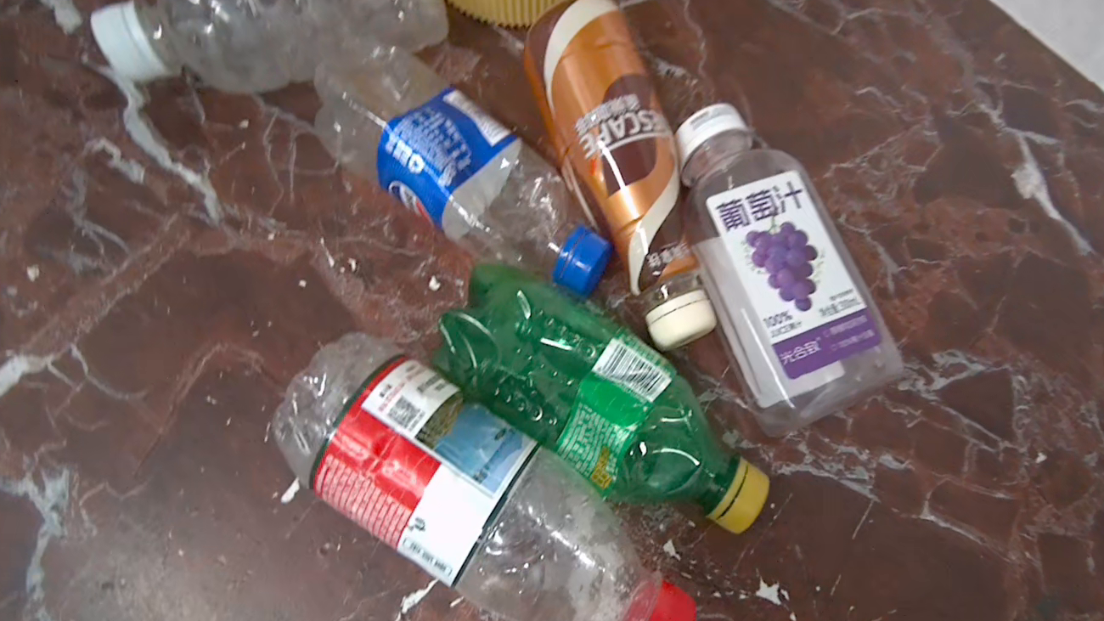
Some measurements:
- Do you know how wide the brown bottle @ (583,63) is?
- Edge to edge, the brown bottle @ (583,63) spans 52 mm.
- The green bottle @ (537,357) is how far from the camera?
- From the viewpoint of this photo, the green bottle @ (537,357) is 248 mm away.
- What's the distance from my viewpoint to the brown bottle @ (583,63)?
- The brown bottle @ (583,63) is at a depth of 271 mm.
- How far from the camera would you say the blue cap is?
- The depth at the blue cap is 275 mm.
